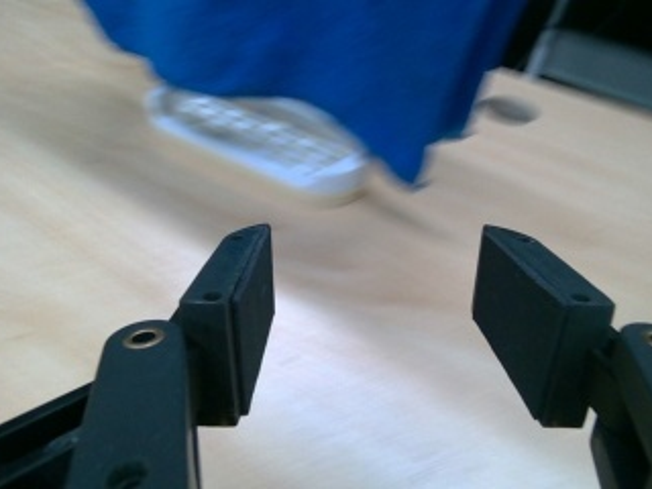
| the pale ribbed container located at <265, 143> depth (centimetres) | 30.1 |
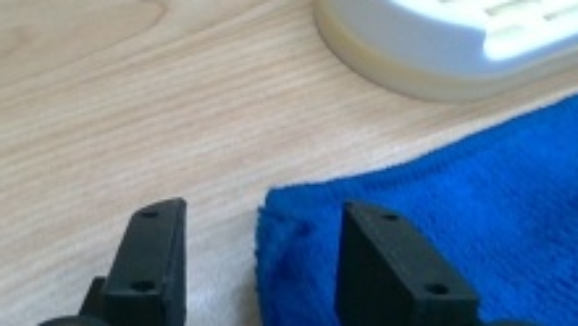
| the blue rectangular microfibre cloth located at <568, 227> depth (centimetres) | 14.3 |
